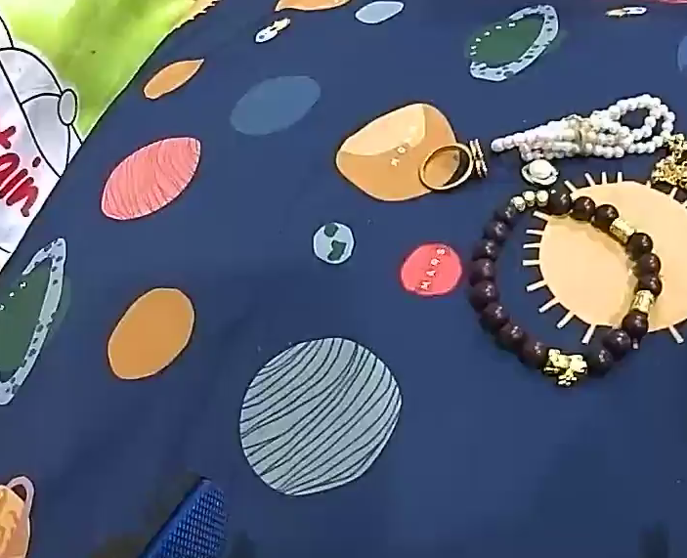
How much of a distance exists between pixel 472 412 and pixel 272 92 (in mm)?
174

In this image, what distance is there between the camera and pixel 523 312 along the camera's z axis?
17.1 centimetres

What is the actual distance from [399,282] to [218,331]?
6.0 cm

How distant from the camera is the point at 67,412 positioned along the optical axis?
185mm

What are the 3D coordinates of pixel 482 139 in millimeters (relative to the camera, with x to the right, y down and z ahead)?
(50, -52, 215)

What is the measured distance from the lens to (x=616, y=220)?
17.7 cm

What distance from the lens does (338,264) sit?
0.641 ft

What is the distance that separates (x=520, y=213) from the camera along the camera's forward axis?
19.3 cm

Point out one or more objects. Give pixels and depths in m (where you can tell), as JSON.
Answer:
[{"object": "navy bedspread", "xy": [369, 464], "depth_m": 0.154}, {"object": "beaded bracelet", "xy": [570, 288]}]

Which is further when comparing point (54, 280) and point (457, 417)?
point (54, 280)

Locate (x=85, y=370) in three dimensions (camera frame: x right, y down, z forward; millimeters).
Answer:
(-91, 30, 194)

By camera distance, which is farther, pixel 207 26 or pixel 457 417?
pixel 207 26

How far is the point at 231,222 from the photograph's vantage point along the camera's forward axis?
218mm

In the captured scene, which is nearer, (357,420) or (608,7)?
(357,420)

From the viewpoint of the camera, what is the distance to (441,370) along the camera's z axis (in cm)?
16.6

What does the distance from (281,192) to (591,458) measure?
0.465 ft

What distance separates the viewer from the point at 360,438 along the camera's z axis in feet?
0.52

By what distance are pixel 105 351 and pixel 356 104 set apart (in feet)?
0.45
